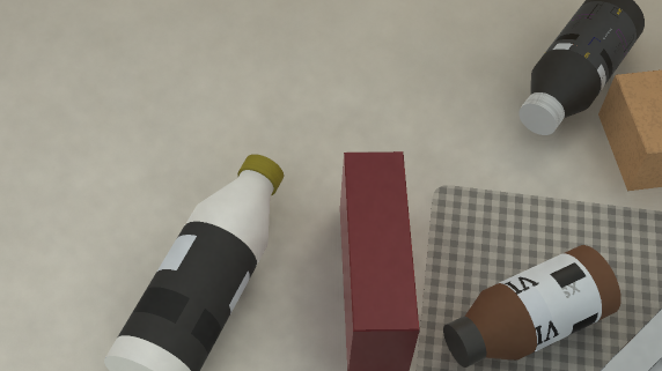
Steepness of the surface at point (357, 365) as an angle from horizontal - 90°
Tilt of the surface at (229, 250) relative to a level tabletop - 32°
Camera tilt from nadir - 34°
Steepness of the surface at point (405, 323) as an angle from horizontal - 1°
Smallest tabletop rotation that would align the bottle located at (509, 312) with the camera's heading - 60°
